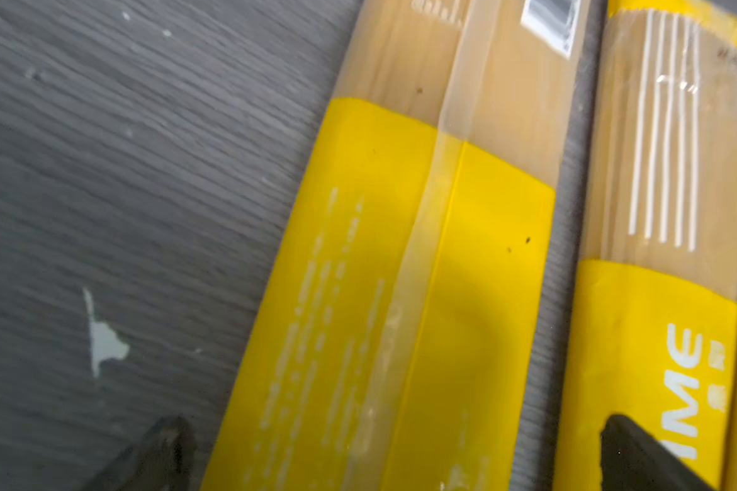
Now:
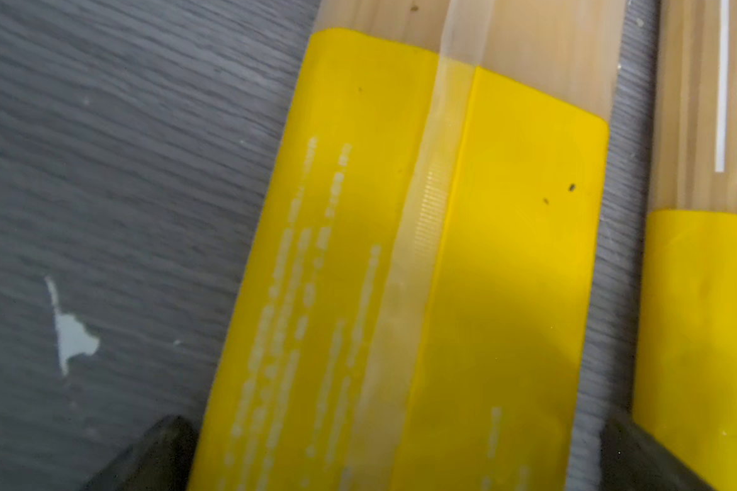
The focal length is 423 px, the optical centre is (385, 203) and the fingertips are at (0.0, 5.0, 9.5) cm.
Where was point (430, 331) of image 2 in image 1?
[420, 349]
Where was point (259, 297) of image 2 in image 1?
[286, 315]
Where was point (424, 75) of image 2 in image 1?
[425, 145]
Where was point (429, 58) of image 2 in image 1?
[429, 132]
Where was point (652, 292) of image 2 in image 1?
[579, 324]
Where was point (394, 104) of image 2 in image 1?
[401, 166]
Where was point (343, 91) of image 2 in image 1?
[360, 151]
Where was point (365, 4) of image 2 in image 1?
[380, 81]
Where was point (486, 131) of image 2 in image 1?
[467, 192]
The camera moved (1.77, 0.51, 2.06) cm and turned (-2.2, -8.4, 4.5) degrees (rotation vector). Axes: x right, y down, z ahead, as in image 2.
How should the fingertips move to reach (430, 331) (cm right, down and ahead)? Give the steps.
Match in image 1: (420, 349)
Lens distortion: small
Without the rotation = (420, 349) rotated by (2.2, 8.4, -4.5) degrees = (494, 329)
Parallax in x = 494 − 430 = 64 px
Pixels from centre = 494 − 385 = 109 px
Depth = (focal length × move right − pixels from centre × move ahead) ÷ parallax = (423 × 1.77 − 109 × 2.06) ÷ 64 = (748.71 − 224.54) ÷ 64 = 524.17 ÷ 64 = 8.2 cm
Right of the camera ≈ 0.9 cm
Down from the camera ≈ 2.3 cm
From the fingertips = (right, down, depth) − fingertips = (0.9, 2.3, 8.2) − (0.0, 5.0, 9.5) = (0.9, -2.7, -1.3) cm
Would the fingertips close on that exact spot? no
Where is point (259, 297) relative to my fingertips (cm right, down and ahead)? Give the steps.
Match in image 1: (286, 315)
Lens distortion: small
Without the rotation = (286, 315) rotated by (2.2, 8.4, -4.5) degrees = (358, 300)
Parallax in x = 358 − 259 = 99 px
Pixels from centre = 358 − 385 = -27 px
Depth = (focal length × move right − pixels from centre × move ahead) ÷ parallax = (423 × 1.77 − (-27) × 2.06) ÷ 99 = (748.71 − (-55.62)) ÷ 99 = 804.33 ÷ 99 = 8.1 cm
Right of the camera = (x − centre x) × depth ÷ focal length = (259 − 385) × 8.1 ÷ 423 = -2.4 cm
Down from the camera = (y − centre y) × depth ÷ focal length = (297 − 203) × 8.1 ÷ 423 = 1.8 cm
From the fingertips = (right, down, depth) − fingertips = (-2.4, 1.8, 8.1) − (0.0, 5.0, 9.5) = (-2.4, -3.2, -1.4) cm
Would the fingertips close on that exact spot? no
